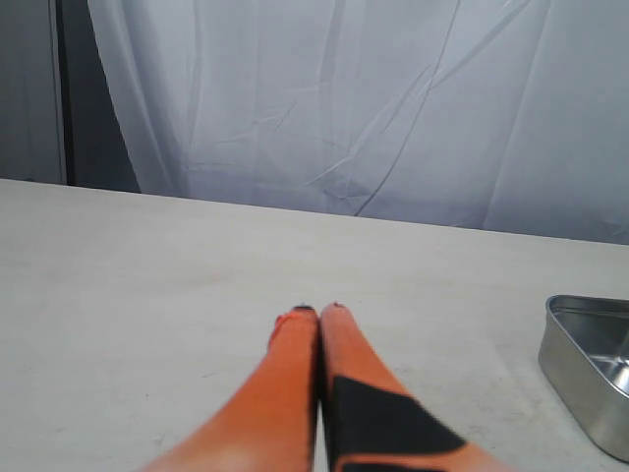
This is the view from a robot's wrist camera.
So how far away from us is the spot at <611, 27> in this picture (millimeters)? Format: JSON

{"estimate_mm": 697}

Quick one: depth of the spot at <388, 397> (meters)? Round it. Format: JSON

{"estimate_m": 0.08}

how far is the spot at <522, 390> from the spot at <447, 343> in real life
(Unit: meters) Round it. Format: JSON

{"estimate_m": 0.08}

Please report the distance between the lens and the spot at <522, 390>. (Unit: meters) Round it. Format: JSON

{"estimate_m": 0.43}

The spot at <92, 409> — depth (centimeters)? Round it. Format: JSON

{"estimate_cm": 35}

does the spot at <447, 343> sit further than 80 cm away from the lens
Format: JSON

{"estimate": false}

